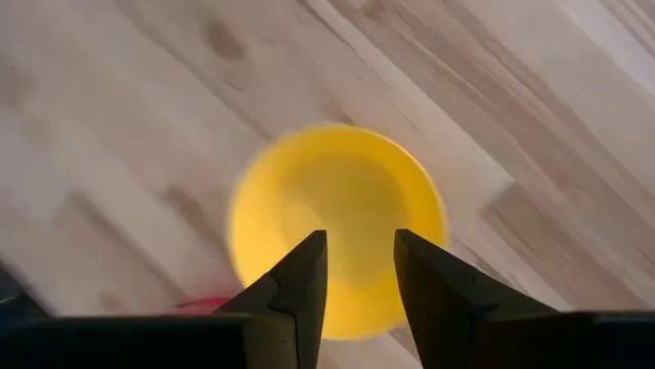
1. how about the yellow bowl at <338, 221>, is it farther than 30 centimeters from the camera
No
2. Could you estimate how far the surface at <92, 211> is from the camera?
25.3 centimeters
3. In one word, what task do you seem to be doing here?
Grasping
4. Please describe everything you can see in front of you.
I'm looking down at a round yellow dish, probably a bowl, on a pale wooden surface with diagonal grain. My two black gripper fingers reach in from the bottom of the view, in front of the dish. Part of something red shows near the lower left, and there is a dark blurry shape at the left edge.
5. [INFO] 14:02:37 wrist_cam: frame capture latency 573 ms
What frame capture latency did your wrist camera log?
573 ms
6. Which has more distance from the camera: the surface at <594, 222> or the surface at <57, 176>?
The surface at <57, 176>
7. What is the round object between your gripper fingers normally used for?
Holding or serving food
